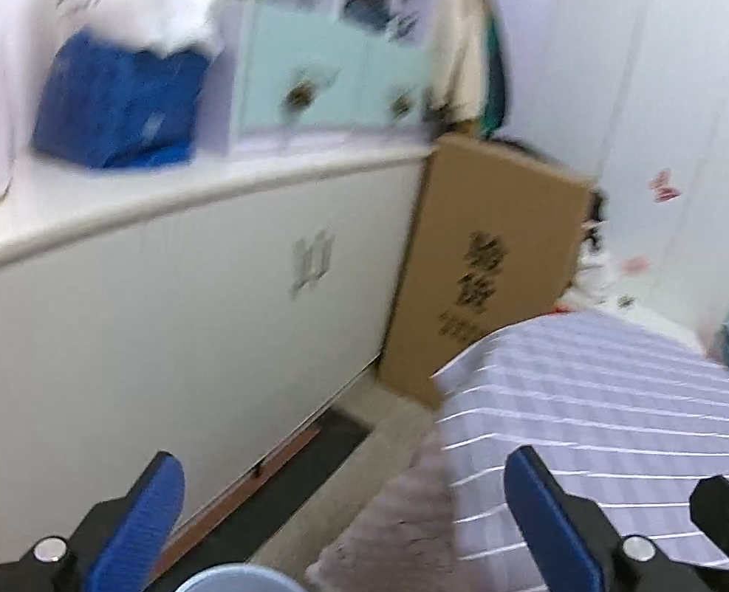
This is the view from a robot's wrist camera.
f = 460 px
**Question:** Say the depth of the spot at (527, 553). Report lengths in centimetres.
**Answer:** 25.1 centimetres.

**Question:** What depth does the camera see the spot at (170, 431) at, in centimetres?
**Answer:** 69.5 centimetres.

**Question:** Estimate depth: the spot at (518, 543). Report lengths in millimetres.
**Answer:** 260 millimetres.

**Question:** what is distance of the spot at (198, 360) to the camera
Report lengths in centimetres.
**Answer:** 69.7 centimetres.

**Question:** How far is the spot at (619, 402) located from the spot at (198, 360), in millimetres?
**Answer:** 610 millimetres.

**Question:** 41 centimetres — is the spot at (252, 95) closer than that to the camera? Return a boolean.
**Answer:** False

